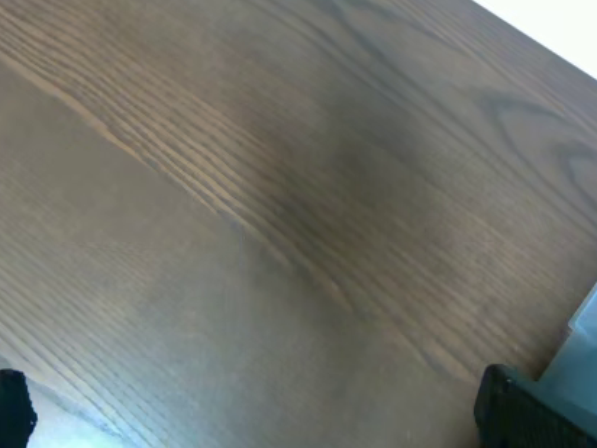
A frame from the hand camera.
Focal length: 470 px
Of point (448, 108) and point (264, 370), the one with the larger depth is point (448, 108).
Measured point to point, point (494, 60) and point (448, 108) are 8.1 cm apart.
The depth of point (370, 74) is 47.0 cm.
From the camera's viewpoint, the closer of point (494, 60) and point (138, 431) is point (138, 431).
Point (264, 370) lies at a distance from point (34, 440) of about 18.0 cm.
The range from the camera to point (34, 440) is 32.5 cm.
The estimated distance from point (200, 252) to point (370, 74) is 24.1 cm.
